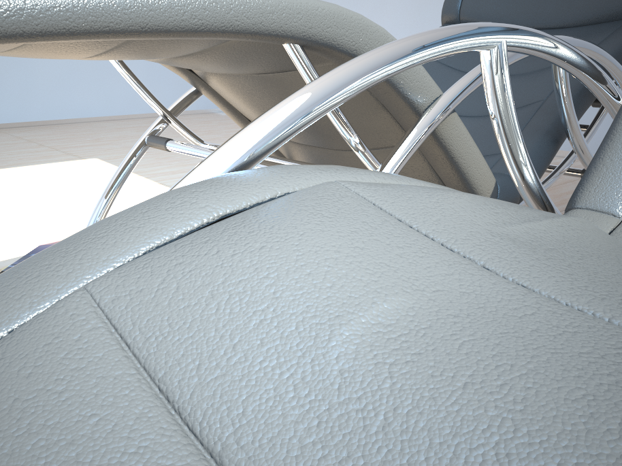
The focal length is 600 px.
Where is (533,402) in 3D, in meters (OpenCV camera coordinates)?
(0.08, 0.06, 0.22)

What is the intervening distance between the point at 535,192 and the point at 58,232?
180 centimetres

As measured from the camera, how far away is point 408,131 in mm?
1006

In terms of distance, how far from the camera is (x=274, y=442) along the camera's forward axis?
231 millimetres

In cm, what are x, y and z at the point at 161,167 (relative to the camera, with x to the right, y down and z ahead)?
(-85, -37, 341)

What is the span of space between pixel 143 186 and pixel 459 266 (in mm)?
2745

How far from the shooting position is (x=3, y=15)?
2.01ft

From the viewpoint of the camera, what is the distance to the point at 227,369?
0.86 feet

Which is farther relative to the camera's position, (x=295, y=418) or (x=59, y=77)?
(x=59, y=77)

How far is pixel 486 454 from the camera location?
0.68 ft

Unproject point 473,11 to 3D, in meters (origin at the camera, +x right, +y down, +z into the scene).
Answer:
(0.55, -0.75, 2.05)

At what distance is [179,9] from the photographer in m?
0.72

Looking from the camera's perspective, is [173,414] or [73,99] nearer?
[173,414]

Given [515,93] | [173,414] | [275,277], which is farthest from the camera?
[515,93]

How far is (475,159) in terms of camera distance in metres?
1.20

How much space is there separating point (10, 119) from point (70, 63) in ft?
2.35

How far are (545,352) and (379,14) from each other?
4772 mm

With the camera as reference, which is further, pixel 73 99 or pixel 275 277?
pixel 73 99

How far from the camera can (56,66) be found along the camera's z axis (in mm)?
5201

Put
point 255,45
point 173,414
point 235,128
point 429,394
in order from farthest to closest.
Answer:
point 235,128
point 255,45
point 173,414
point 429,394

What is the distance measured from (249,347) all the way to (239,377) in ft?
0.05

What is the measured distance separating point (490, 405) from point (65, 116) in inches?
225

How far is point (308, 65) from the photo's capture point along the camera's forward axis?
0.89 meters
